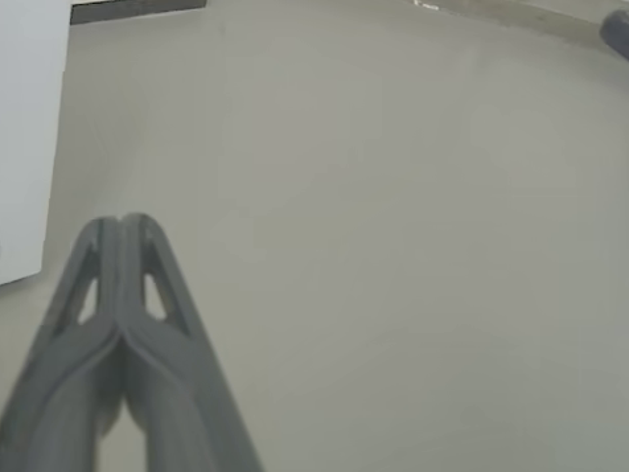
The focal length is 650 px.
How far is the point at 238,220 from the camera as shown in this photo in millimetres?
925

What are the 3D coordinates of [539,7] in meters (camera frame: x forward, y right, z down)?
(1.839, 0.573, -0.600)

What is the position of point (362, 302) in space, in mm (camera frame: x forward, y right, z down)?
(890, 56, 85)

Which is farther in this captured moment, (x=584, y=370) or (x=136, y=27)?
(x=136, y=27)

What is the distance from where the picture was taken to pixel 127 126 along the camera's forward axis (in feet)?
3.271

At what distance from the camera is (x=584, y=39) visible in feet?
5.973

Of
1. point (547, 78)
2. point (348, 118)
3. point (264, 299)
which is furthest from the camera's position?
point (547, 78)

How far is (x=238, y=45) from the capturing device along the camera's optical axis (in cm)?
129.8

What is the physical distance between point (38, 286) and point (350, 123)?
674 millimetres

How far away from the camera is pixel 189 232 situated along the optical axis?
870 mm

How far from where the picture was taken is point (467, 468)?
0.765 meters

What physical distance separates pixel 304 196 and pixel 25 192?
1.605ft

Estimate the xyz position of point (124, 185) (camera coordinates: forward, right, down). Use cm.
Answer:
(89.5, -26.8, -7.0)

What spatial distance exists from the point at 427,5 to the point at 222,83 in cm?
79.6

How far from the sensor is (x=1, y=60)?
47.5 centimetres

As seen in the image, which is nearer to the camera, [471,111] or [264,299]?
[264,299]

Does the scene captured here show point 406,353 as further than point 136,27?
No

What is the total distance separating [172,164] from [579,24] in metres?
1.300

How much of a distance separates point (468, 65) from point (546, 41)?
1.068 ft

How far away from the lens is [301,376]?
0.771 metres

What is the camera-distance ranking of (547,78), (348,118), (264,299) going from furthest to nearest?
(547,78) > (348,118) > (264,299)

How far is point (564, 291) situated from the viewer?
1035 mm

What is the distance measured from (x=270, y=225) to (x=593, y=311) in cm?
46.3
